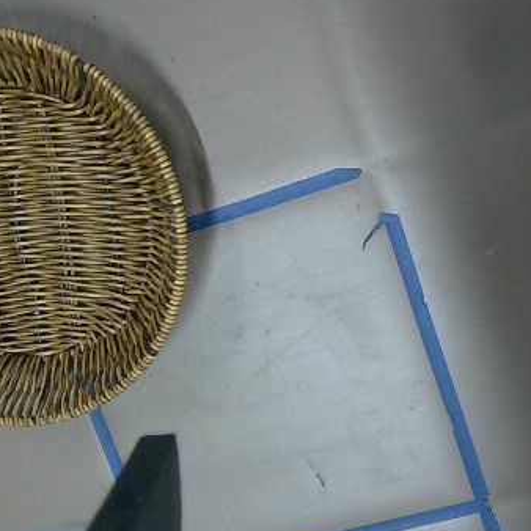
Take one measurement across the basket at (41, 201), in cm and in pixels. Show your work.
Real span ≈ 25.1 cm
Edges: (3, 29), (3, 424)
Span in the image = 424 - 29 = 395 px
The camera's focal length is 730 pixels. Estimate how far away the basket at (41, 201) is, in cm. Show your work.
Distance from the camera = focal length × real span / span in the image = 730 × 25.1 / 395 = 46.4 cm
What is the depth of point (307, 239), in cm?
46.7
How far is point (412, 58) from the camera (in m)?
0.436
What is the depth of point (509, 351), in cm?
46.7
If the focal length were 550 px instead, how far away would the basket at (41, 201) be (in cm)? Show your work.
Distance from the camera = focal length × real span / span in the image = 550 × 25.1 / 395 = 34.9 cm
